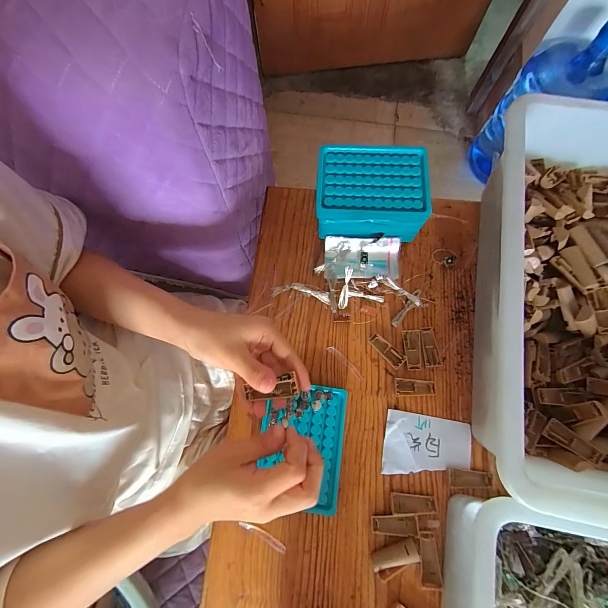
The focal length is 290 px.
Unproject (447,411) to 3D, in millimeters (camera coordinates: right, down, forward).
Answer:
(175, 131, 358)

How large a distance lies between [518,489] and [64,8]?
502 millimetres

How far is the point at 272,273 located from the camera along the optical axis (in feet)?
1.357

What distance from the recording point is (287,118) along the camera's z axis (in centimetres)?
111.5

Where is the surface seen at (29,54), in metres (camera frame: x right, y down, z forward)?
(-0.202, -0.183, 0.217)

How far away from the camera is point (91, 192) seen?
31.8cm

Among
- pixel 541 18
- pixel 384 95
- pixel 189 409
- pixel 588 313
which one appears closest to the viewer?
pixel 588 313

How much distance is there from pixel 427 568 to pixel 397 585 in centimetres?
3.6

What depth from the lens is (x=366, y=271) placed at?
15.79 inches

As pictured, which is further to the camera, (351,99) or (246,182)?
(351,99)

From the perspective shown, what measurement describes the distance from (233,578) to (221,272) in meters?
0.371

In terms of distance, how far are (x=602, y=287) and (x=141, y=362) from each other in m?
0.523

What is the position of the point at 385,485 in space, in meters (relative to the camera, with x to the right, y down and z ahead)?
(0.094, 0.209, 0.340)

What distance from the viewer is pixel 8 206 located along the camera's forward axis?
217 mm

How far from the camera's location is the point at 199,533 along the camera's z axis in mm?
359

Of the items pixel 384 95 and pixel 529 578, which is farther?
pixel 384 95

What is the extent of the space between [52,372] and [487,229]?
0.477 meters

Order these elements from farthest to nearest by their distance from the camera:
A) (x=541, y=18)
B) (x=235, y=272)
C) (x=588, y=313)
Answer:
(x=541, y=18) > (x=235, y=272) > (x=588, y=313)

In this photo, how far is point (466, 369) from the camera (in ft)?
1.212

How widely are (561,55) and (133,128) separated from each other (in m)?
0.991

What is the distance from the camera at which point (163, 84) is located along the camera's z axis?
0.215m

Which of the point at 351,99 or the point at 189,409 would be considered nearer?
the point at 189,409

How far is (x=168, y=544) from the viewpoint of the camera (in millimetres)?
245
